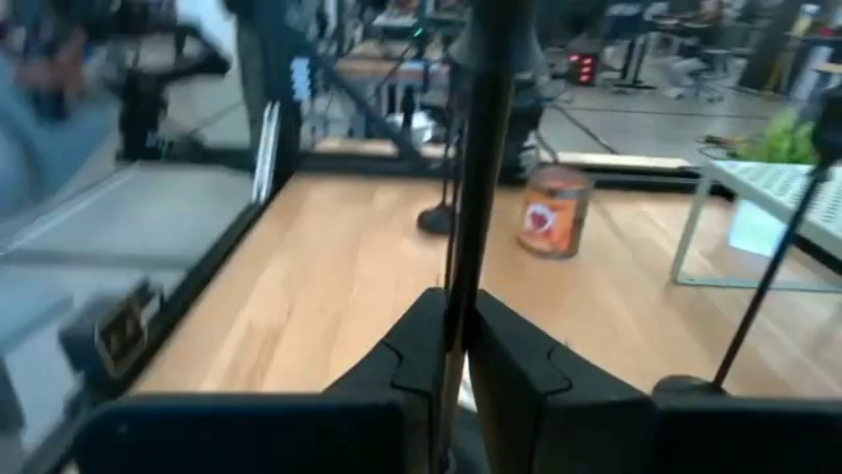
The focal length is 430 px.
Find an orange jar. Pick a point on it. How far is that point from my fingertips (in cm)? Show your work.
Where the fingertips would meet: pixel (460, 309), depth ≈ 10.9 cm
Orange jar: pixel (557, 196), depth ≈ 47.4 cm
Forward = object depth − fingertip depth = 47.4 − 10.9 = 36.5 cm
Right of the fingertips ≈ 14.3 cm
Down from the fingertips ≈ -6.2 cm
Straight-line distance = √(forward² + right² + down²) = √(36.5² + 14.3² + (-6.2)²) = 39.7 cm
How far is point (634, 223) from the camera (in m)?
0.603
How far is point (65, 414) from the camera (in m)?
0.288
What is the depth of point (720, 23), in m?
4.032
